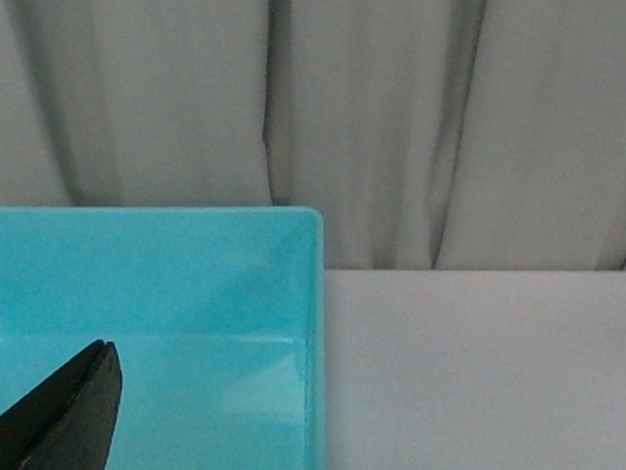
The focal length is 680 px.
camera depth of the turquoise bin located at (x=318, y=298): 36 cm
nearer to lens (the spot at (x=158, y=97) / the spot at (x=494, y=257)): The spot at (x=158, y=97)
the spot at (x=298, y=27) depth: 41 cm
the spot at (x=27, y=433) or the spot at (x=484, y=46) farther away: The spot at (x=484, y=46)
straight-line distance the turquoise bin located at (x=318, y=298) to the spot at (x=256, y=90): 16 cm
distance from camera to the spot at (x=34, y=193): 48 cm
